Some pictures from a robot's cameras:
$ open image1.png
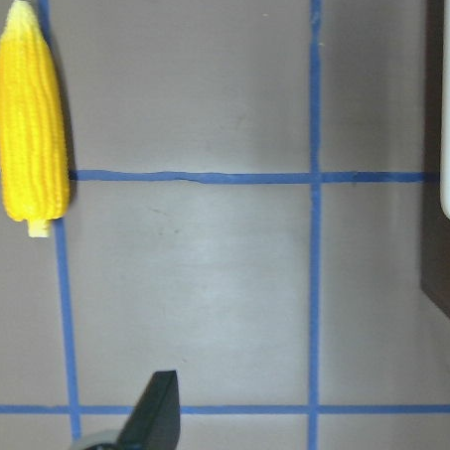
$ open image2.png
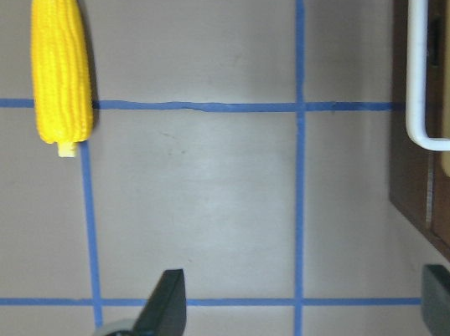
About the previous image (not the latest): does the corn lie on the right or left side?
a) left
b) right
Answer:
a
